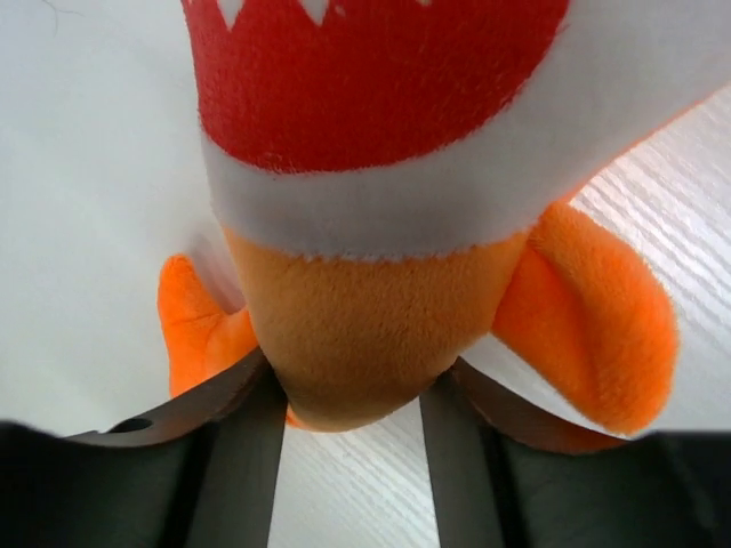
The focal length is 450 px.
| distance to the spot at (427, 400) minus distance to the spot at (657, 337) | 1.2 inches |
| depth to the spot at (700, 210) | 5.0 inches |
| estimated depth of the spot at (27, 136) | 7.5 inches |
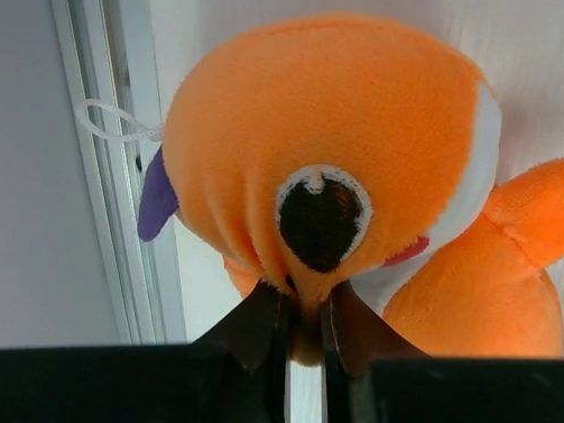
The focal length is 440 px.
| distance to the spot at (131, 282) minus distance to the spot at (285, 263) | 7.0 inches |
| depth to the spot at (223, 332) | 3.3 inches |
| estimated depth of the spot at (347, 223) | 3.8 inches |
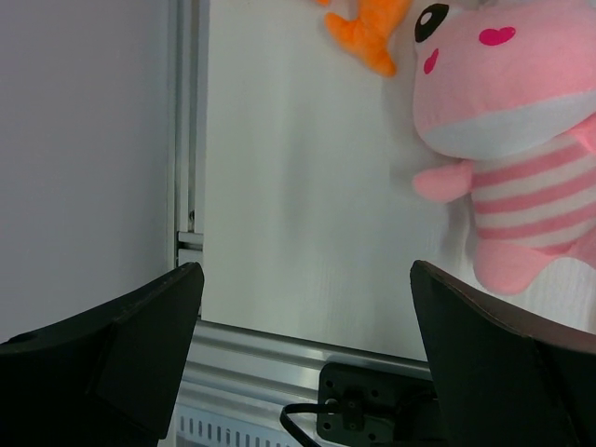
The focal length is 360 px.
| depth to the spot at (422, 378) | 12.0 inches |
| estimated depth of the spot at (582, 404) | 2.2 inches |
